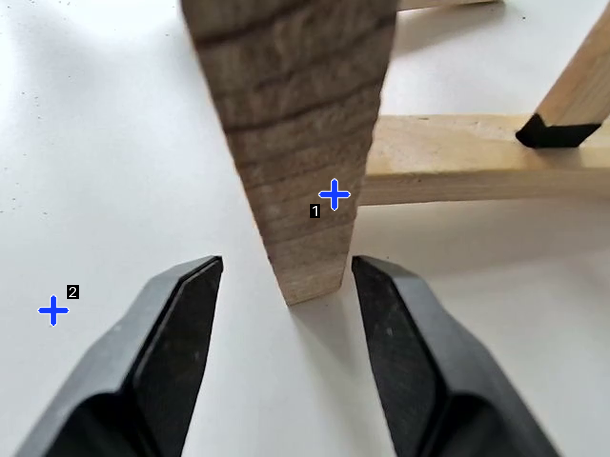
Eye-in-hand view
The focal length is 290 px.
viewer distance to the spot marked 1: 6.4 cm
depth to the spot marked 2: 12.8 cm
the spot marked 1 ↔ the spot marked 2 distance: 13.8 cm
